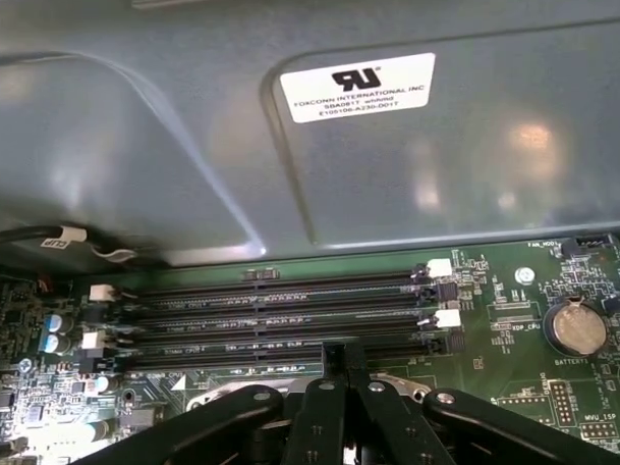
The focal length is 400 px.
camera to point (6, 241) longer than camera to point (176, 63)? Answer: yes
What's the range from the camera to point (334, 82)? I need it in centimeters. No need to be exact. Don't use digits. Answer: eight centimetres
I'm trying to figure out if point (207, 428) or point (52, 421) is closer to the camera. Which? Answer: point (207, 428)
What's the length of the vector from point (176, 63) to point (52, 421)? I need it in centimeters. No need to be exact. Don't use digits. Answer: eighteen centimetres
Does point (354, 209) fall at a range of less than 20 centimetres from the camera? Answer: yes
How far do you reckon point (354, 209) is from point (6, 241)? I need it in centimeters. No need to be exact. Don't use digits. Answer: twelve centimetres
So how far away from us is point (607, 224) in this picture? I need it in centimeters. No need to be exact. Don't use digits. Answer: seventeen centimetres
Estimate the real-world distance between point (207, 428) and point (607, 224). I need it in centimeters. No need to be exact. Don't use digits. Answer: eighteen centimetres
